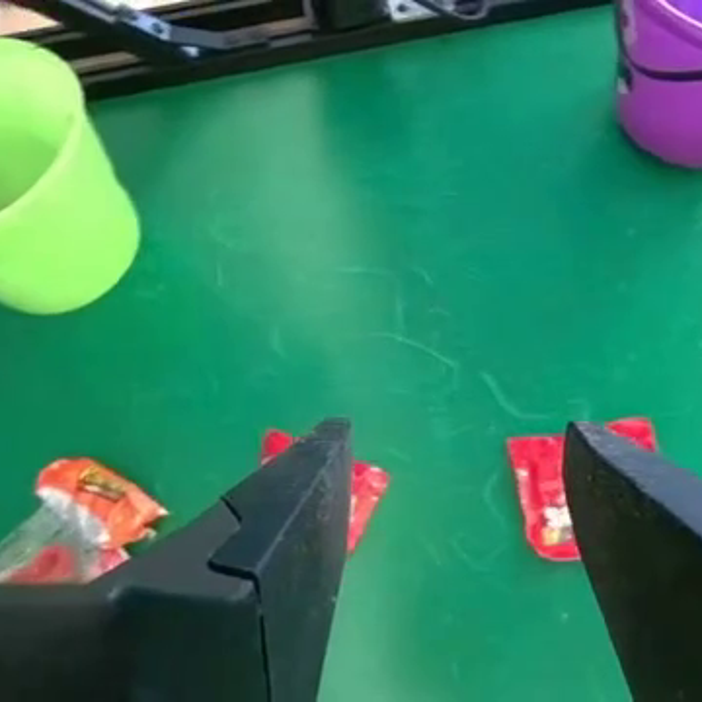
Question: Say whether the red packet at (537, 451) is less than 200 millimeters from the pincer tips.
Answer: no

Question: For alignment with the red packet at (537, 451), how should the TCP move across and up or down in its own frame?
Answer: right 61 millimeters, then down 132 millimeters

